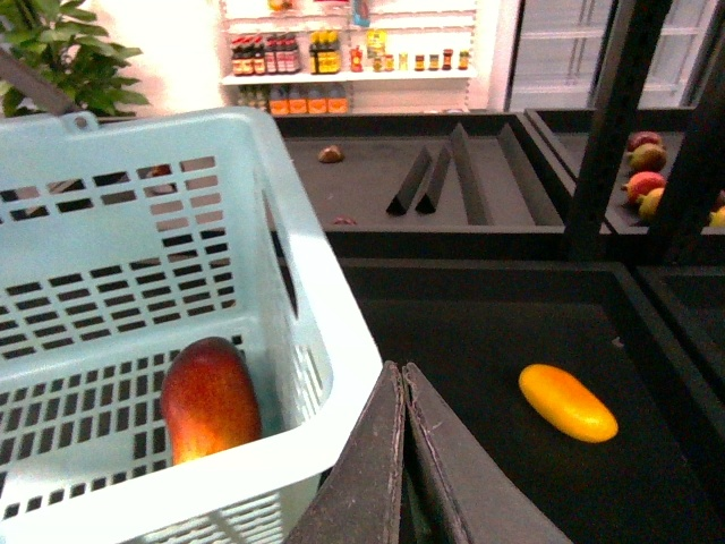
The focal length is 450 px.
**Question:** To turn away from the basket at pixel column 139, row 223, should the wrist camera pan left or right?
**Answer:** Right.

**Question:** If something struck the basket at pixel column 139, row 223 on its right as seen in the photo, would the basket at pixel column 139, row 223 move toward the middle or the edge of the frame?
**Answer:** The edge.

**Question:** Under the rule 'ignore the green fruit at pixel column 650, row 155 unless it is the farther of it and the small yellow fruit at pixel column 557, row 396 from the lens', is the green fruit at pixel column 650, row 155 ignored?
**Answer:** No.

